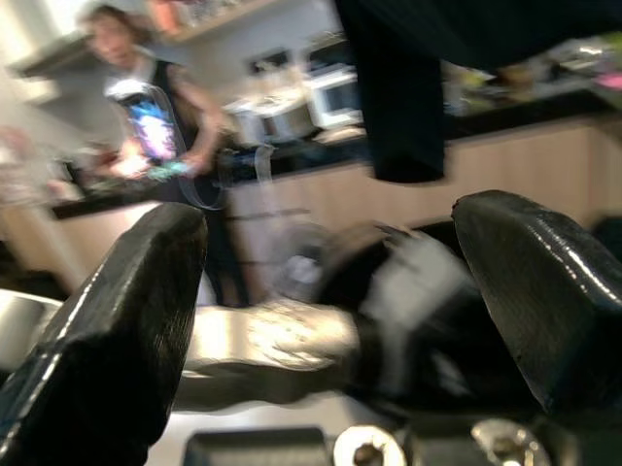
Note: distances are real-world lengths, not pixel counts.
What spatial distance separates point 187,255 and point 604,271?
0.075 m

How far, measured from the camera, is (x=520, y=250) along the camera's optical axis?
7.4 cm

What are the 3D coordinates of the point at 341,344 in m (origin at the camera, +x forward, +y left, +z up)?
(0.248, -0.019, -0.074)

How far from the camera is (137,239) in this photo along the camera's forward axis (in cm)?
7.4

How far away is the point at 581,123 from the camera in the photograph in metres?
0.914

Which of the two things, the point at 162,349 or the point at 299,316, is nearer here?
the point at 162,349

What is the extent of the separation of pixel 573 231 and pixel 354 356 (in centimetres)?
20.0

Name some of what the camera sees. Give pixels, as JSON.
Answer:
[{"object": "person", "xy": [146, 108]}]

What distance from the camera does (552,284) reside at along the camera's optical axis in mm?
66

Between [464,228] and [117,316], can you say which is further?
[464,228]

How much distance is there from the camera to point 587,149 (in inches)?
36.57

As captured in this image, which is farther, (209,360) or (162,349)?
(209,360)

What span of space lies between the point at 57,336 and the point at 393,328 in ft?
0.734

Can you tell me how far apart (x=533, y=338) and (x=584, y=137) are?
3.486ft

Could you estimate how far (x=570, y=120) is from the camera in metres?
0.928

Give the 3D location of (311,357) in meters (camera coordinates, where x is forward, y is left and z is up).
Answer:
(0.242, 0.000, -0.081)

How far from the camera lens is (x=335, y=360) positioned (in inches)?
9.70

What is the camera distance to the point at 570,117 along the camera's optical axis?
0.929m
